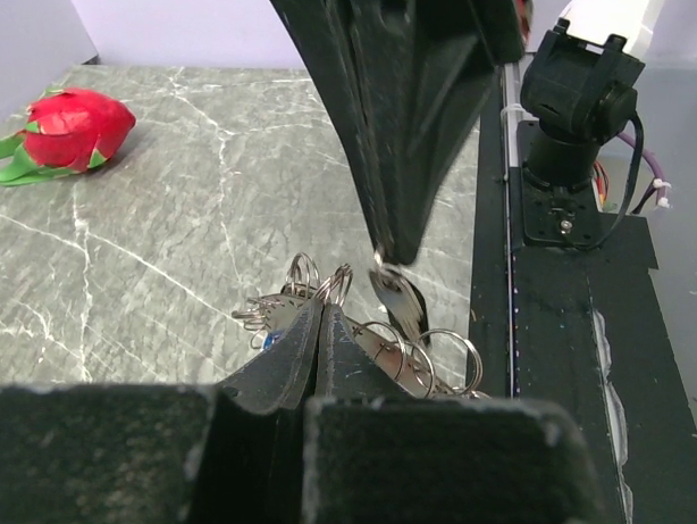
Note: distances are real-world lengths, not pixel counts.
The distance separating point (70, 227) and point (528, 360) is roughly 19.3 inches.
Comparing point (115, 181) and point (106, 263), the smaller distance from the camera belongs to point (106, 263).
Along the camera's viewing axis, point (490, 196) is 18.7 inches out.
Behind point (528, 360), at a greater camera distance, sits point (70, 227), by 5.7 inches.
By my estimate, point (97, 258) is 18.0 inches from the camera.
From the lens, point (274, 171) is about 20.9 inches away.
